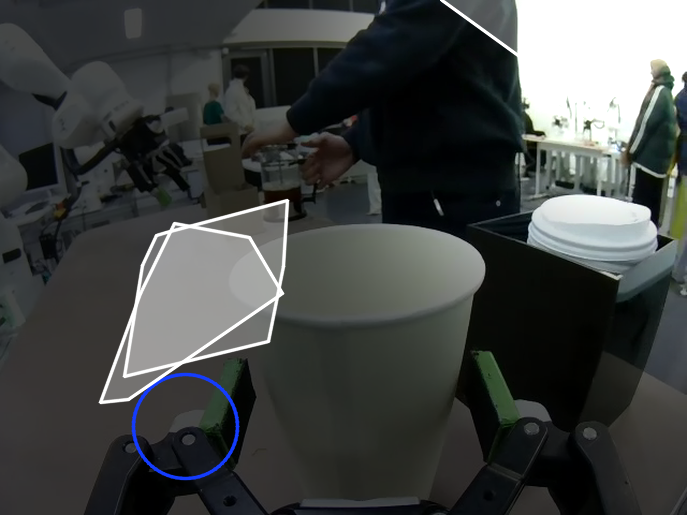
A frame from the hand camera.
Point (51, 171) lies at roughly 2.47 metres from the camera.
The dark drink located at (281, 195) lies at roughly 0.84 metres from the camera.
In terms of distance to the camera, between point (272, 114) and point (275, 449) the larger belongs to point (272, 114).
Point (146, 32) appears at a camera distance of 4.12 metres.
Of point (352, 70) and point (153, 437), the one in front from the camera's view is point (153, 437).
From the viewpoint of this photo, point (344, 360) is 0.10 metres away.
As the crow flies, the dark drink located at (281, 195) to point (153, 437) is 0.65 metres.
